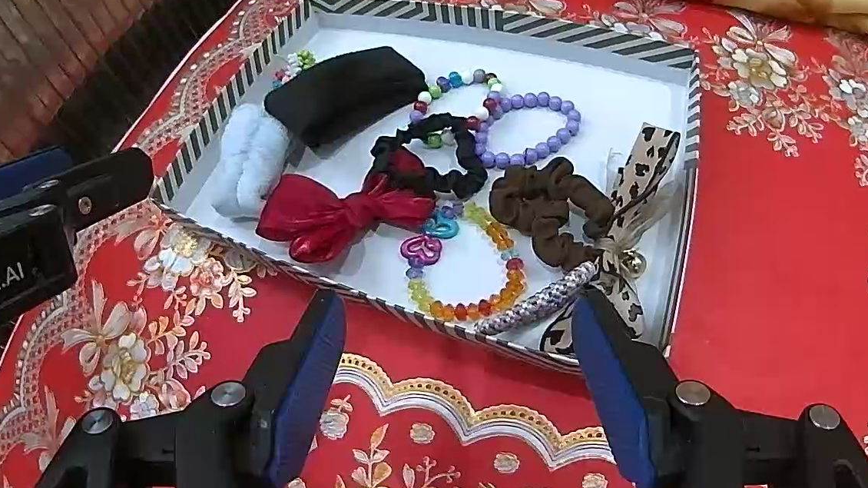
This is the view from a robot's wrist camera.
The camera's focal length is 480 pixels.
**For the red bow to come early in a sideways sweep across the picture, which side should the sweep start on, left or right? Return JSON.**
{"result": "left"}

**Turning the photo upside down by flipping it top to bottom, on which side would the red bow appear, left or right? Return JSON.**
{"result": "left"}

